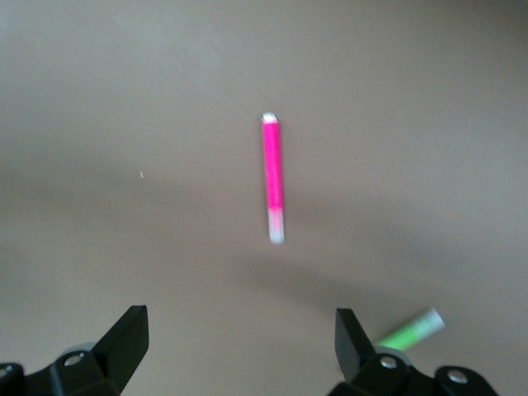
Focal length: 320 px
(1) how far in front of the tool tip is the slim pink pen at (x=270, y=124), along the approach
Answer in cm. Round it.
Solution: approximately 17cm
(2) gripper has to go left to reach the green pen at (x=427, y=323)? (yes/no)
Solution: no
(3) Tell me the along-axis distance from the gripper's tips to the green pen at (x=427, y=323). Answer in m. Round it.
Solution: approximately 0.18m
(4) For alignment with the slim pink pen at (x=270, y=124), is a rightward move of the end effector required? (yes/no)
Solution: yes
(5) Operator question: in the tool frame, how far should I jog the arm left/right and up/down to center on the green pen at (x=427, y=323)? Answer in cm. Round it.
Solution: right 19cm / down 10cm
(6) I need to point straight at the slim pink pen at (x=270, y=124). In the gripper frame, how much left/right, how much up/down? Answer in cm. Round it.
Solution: right 2cm / up 12cm
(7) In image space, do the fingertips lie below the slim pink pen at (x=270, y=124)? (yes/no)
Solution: yes
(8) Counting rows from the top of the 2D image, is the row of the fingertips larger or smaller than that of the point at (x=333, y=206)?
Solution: larger
